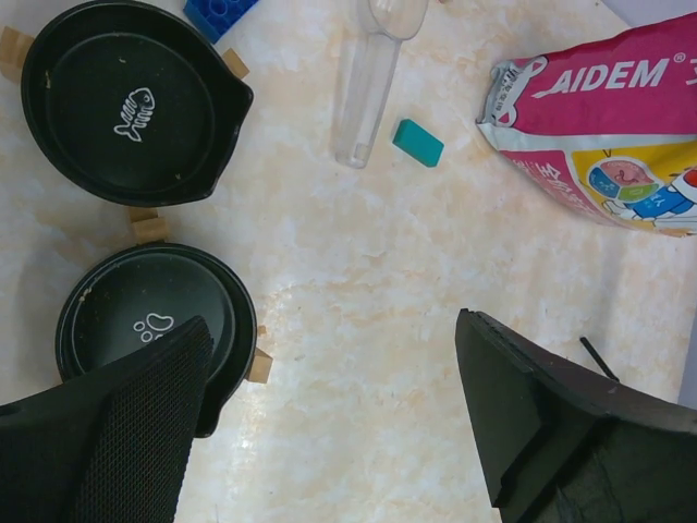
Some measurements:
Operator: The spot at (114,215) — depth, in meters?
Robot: 0.34 m, roughly.
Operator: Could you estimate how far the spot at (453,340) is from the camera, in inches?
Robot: Close to 20 in.
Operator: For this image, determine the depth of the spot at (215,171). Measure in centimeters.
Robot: It's 32 cm away.
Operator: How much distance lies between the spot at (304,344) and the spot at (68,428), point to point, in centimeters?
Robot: I get 36 cm.
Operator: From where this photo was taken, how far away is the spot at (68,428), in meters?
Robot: About 0.07 m.
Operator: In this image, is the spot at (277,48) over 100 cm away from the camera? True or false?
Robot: False.
